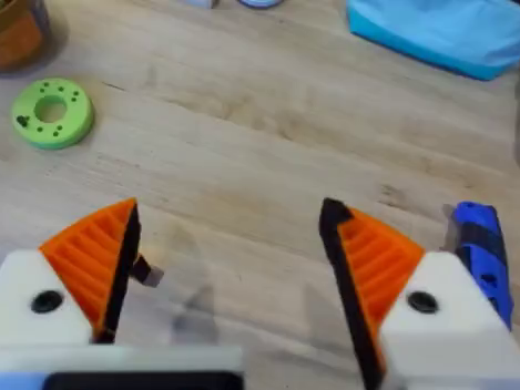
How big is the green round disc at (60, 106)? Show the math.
Real size ≈ 8.7 cm
Endpoints: (27, 140), (80, 87)
Apparent size = sqrt((80 - 27)^2 + (140 - 87)^2) = 75 px
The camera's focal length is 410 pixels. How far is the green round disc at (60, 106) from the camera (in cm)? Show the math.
Depth = focal length * real size / apparent size = 410 * 8.7 / 75 = 47.6 cm
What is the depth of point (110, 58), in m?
0.53
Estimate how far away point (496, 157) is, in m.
0.51
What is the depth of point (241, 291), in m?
0.44
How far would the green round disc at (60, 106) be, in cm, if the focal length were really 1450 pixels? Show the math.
Depth = focal length * real size / apparent size = 1450 * 8.7 / 75 = 168.2 cm
